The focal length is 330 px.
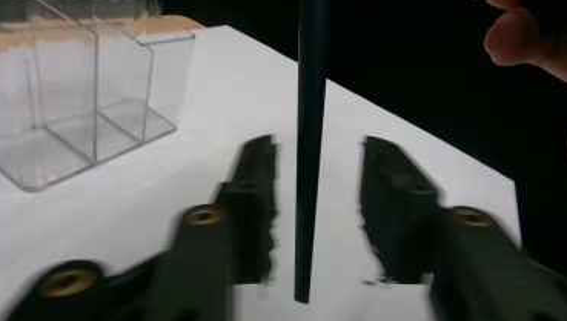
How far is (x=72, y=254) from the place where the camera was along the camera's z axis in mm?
182

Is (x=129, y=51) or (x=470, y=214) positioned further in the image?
(x=129, y=51)

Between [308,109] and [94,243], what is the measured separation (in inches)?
6.67

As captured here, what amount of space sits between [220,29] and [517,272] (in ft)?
1.821

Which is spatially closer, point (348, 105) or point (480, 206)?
point (480, 206)

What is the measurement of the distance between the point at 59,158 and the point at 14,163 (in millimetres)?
22

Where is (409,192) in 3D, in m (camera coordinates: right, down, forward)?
(0.029, 0.007, 0.077)

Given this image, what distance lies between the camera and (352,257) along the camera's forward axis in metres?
0.245

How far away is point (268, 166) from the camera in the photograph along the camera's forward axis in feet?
0.308

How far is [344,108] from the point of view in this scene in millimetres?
453

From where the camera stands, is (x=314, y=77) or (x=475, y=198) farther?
(x=475, y=198)

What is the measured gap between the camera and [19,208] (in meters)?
0.193

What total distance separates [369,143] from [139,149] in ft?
0.692

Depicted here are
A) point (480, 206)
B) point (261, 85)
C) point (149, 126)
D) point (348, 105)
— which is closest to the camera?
point (149, 126)

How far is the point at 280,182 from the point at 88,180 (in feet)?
0.467

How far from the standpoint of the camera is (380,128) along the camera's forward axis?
0.438 meters

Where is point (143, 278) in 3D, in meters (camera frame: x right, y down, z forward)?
(-0.028, 0.024, 0.068)

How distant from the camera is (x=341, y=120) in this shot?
41.8 cm

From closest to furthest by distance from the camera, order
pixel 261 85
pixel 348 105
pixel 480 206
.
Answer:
pixel 480 206, pixel 261 85, pixel 348 105

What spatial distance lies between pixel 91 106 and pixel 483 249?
0.216 metres

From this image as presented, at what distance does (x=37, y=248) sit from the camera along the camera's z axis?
178 mm

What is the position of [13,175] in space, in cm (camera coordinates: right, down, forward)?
(-16.2, 0.9, 20.1)

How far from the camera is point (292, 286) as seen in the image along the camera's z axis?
0.687 feet
